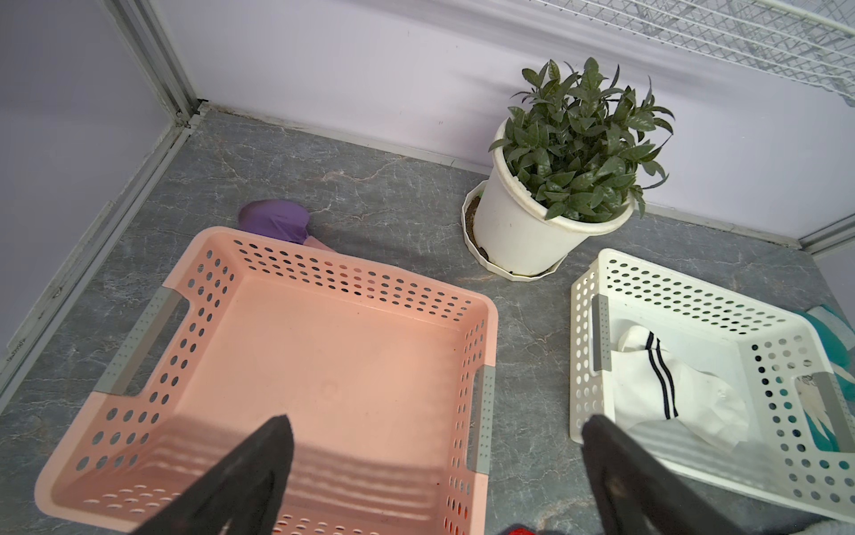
If the image were cropped to keep only x < width / 2, would the potted plant be cut out? Answer: yes
If the image were rotated 180 degrees, which side would the potted plant be on, left or right? Answer: left
